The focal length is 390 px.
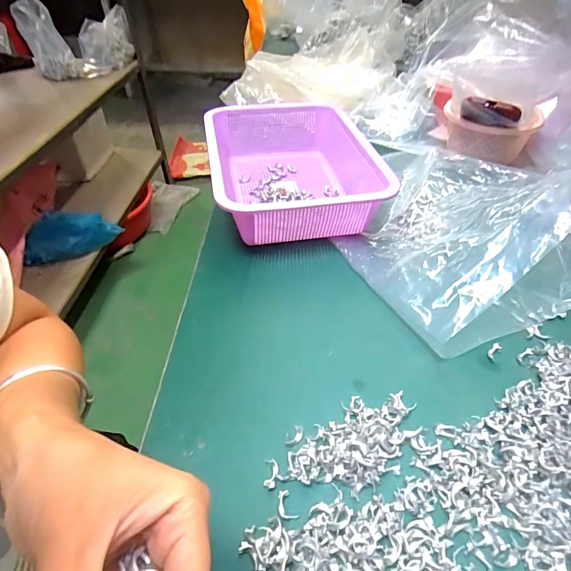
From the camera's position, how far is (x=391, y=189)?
18.06 inches

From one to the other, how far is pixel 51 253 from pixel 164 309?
0.38 metres

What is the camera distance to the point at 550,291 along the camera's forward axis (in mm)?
443

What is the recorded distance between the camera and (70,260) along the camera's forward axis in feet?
4.03

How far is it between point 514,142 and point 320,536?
596 mm

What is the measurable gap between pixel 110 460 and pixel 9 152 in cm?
123.4

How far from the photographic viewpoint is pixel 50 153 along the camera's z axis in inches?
57.07

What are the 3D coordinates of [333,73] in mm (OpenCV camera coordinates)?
(117, -521, 949)

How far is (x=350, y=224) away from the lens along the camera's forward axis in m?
0.49

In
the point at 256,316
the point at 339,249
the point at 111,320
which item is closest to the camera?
the point at 256,316

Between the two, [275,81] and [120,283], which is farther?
[120,283]

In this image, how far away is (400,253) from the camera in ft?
1.56

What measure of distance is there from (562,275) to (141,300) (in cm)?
124.3

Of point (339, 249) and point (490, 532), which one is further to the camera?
point (339, 249)

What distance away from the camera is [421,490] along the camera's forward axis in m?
0.29

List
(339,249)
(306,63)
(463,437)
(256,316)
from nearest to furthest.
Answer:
(463,437) < (256,316) < (339,249) < (306,63)

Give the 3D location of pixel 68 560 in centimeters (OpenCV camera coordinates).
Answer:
(-7.3, 9.2, 13.7)

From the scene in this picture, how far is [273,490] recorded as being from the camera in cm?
29.7

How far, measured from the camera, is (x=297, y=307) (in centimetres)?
42.0

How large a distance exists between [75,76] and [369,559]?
1637mm

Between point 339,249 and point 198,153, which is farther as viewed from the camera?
point 198,153

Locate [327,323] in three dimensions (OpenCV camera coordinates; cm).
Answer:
(4.3, 3.9, 40.6)

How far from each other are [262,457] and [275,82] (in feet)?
2.35
